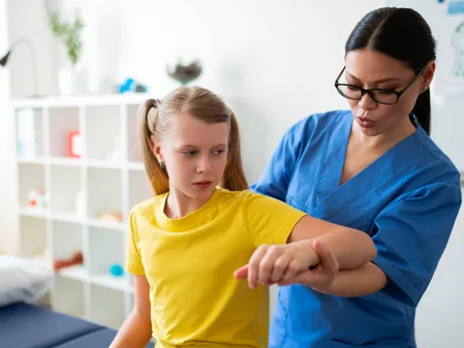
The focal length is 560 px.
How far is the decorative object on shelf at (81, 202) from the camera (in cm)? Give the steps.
Opposite edges: (82, 188), (82, 216)
Physical span ≈ 15.1 cm
Span in pixels = 216 - 188 = 28 px
Depth = focal length * physical span / span in pixels = 560 * 15.1 / 28 = 302.0 cm
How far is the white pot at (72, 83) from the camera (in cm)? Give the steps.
Opposite edges: (57, 81), (88, 81)
Physical span ≈ 17.1 cm
Span in pixels = 88 - 57 = 31 px
Depth = focal length * physical span / span in pixels = 560 * 17.1 / 31 = 308.9 cm
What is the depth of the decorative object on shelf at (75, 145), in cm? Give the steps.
Opposite edges: (74, 130), (74, 157)
Physical span ≈ 15.3 cm
Span in pixels = 157 - 130 = 27 px
Depth = focal length * physical span / span in pixels = 560 * 15.3 / 27 = 317.3 cm
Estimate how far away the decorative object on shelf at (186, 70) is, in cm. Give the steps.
Opposite edges: (166, 70), (202, 70)
Physical span ≈ 16.5 cm
Span in pixels = 202 - 166 = 36 px
Depth = focal length * physical span / span in pixels = 560 * 16.5 / 36 = 256.7 cm
